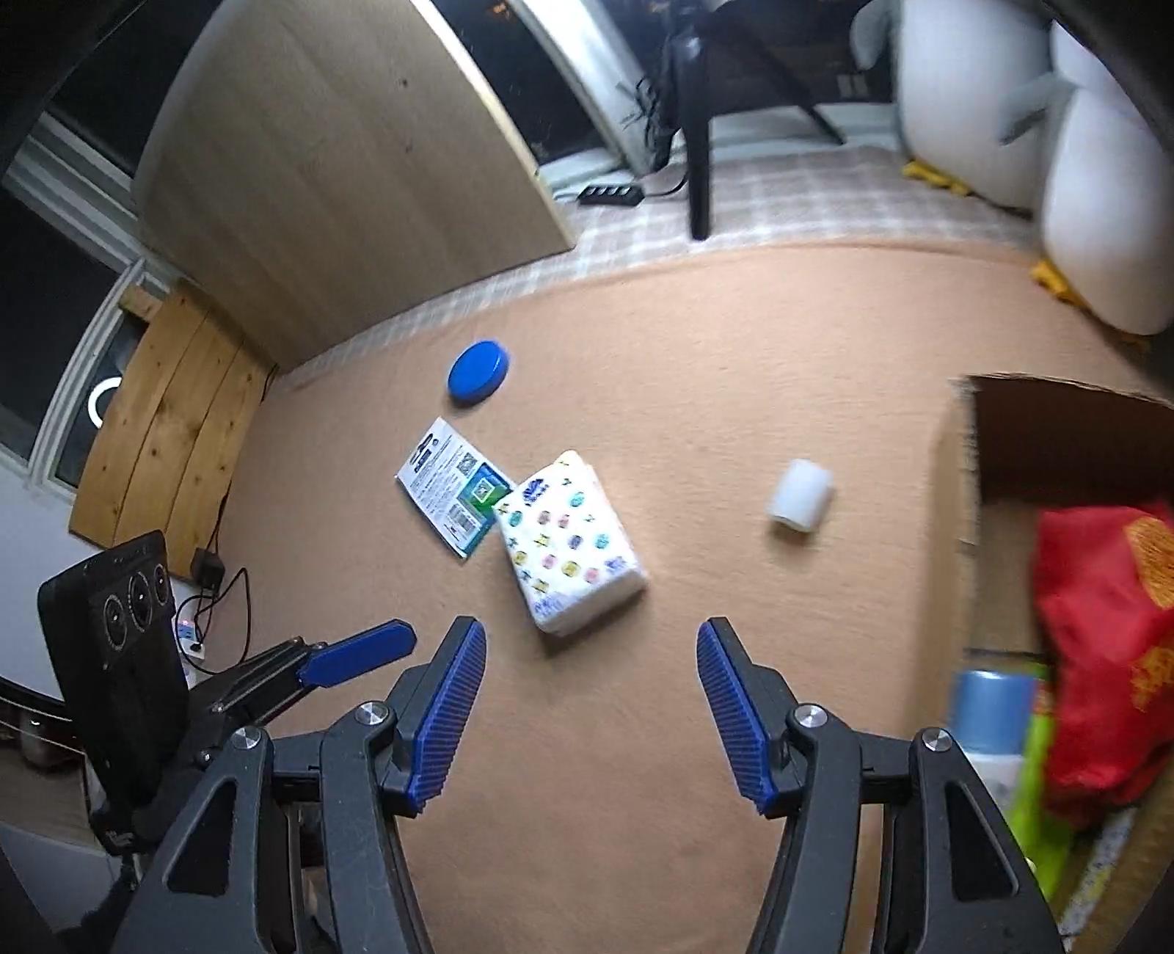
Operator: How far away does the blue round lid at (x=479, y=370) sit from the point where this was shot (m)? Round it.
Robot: 0.31 m
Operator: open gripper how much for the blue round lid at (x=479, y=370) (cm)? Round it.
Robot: 5 cm
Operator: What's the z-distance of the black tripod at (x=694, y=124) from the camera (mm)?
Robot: 218 mm
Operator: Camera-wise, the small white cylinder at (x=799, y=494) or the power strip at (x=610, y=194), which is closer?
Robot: The small white cylinder
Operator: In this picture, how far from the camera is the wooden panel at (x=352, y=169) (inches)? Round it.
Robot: 11 in
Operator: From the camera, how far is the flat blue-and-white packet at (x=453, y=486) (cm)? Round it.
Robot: 28 cm
